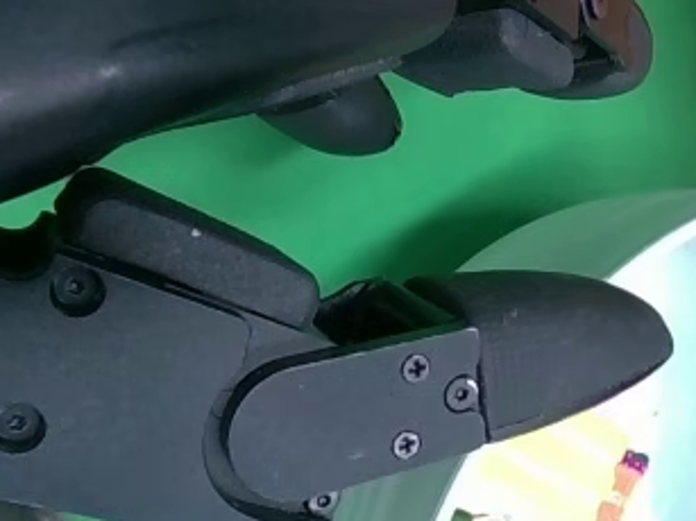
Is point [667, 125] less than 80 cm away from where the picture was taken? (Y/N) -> Y
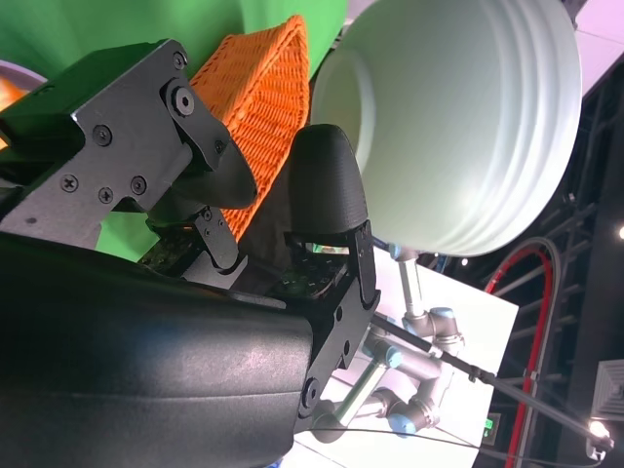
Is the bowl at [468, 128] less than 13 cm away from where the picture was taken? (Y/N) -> N
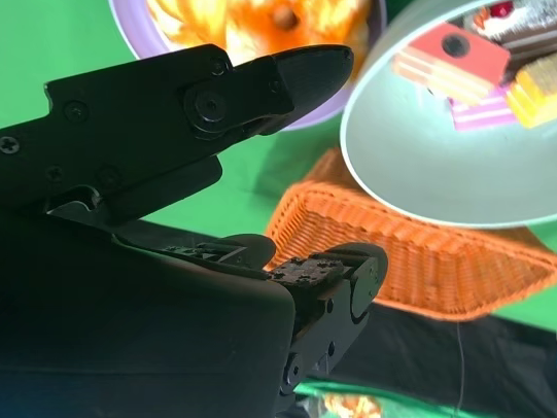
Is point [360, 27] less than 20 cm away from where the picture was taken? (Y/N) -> N
